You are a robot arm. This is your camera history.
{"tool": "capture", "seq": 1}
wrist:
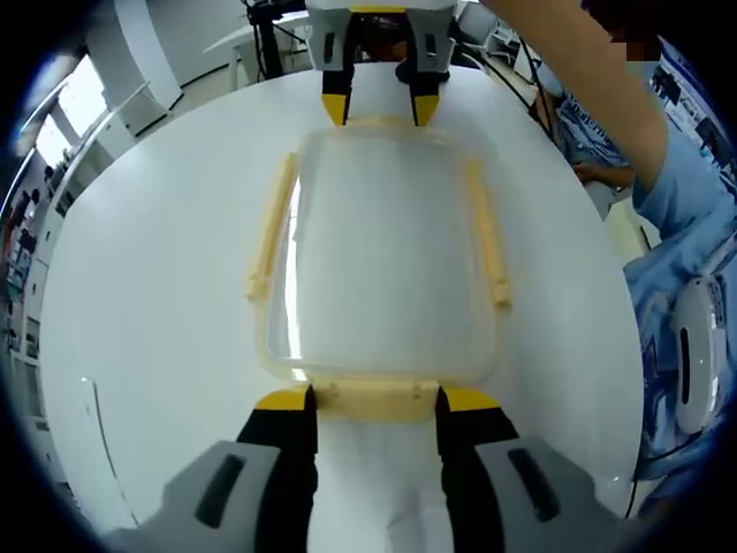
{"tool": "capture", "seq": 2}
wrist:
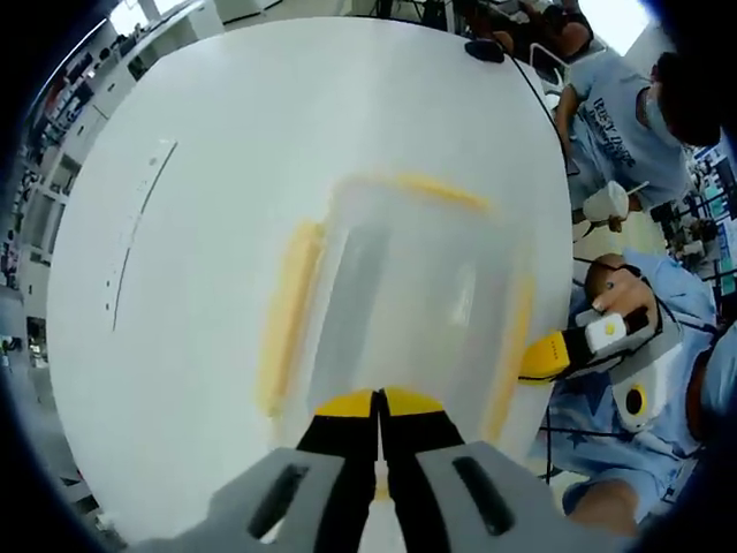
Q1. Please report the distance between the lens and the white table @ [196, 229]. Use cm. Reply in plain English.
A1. It's 21 cm away.

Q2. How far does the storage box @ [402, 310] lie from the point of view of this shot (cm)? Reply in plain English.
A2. Maybe 21 cm.

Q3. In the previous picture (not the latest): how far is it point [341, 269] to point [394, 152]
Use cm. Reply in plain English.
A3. Approximately 11 cm.

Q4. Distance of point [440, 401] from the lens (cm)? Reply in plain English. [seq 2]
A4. Close to 19 cm.

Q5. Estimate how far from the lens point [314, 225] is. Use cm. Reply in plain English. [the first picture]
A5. I'd say 16 cm.

